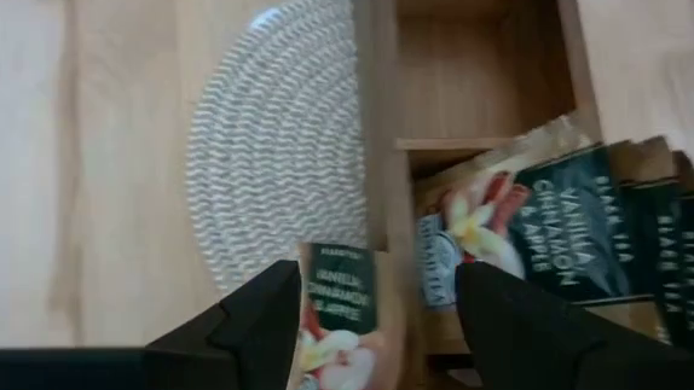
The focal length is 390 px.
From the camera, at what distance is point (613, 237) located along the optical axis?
0.353 ft

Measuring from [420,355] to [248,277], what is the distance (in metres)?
0.08

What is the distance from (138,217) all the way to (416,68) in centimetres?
14.3

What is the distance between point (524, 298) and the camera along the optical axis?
3.05 inches

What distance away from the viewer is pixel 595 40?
21.5 cm

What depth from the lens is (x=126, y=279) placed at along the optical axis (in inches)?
6.52

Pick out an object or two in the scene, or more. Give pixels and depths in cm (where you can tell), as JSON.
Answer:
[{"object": "vanilla-cinnamon-apple tea sachet", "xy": [341, 333]}, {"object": "round woven mat", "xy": [273, 152], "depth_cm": 18.0}, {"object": "wooden tray", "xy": [377, 140]}]

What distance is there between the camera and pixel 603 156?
4.41 inches

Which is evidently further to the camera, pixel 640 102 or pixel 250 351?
pixel 640 102

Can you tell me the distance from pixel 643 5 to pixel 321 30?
18.3cm

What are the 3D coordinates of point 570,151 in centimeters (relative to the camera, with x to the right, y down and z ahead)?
(6.7, -1.3, 11.8)

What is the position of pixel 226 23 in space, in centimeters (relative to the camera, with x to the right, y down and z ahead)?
(-6.0, -8.5, 19.4)

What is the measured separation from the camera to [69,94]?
7.07 inches

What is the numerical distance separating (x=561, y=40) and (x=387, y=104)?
75mm

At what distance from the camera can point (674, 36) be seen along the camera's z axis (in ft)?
0.72

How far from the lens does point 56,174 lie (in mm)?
172

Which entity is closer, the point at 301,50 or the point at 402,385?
the point at 402,385

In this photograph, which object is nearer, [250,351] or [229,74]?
[250,351]
